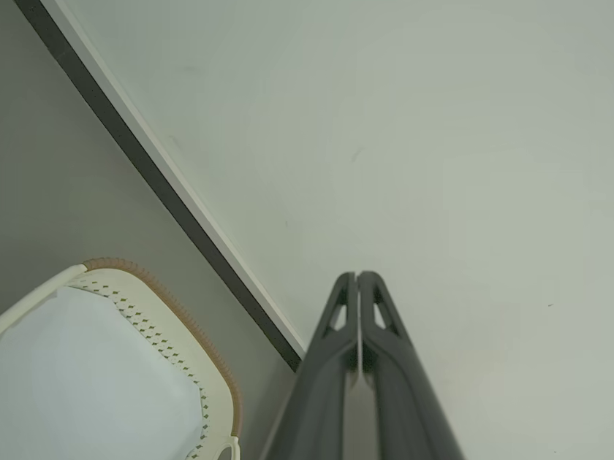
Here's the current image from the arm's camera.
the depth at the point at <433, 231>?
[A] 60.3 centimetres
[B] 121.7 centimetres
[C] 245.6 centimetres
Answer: A
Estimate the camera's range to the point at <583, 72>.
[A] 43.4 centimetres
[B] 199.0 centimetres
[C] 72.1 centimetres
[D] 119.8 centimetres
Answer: A
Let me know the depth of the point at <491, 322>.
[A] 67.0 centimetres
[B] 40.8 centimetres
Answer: A
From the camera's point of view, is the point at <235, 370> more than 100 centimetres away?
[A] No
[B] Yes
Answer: A
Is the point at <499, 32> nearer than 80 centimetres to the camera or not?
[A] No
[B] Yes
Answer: B
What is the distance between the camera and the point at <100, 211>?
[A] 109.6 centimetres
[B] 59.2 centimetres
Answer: B
